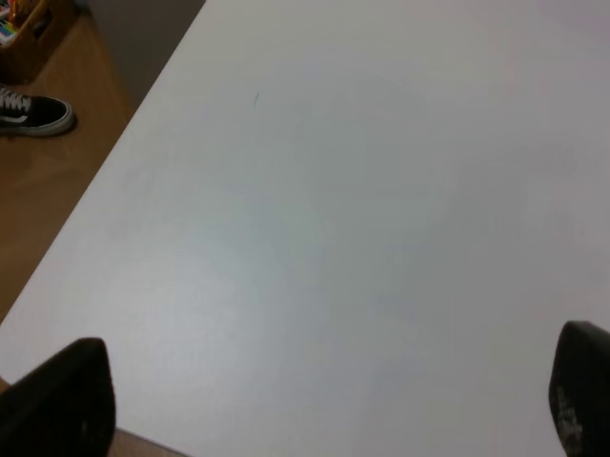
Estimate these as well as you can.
Query: i need the depth for the surface at (469, 374)
Tell me briefly.
Result: I'd say 34.8 centimetres.
Query: How far into the scene is the surface at (416, 380), counting from the camera? Tell me briefly.
Result: About 34.5 centimetres from the camera.
Query: Find the real distance, not the image one, between the surface at (45, 268) and the surface at (416, 380). Tell me briefly.
Result: Roughly 24.4 centimetres in a straight line.
Query: Between the surface at (385, 335) and the surface at (280, 199), what's the distance? Tell me briefly.
Result: Roughly 11.9 centimetres.
Query: From the viewpoint of this shot, is the surface at (280, 199) under 20 centimetres away? Reply YES or NO.
Result: NO
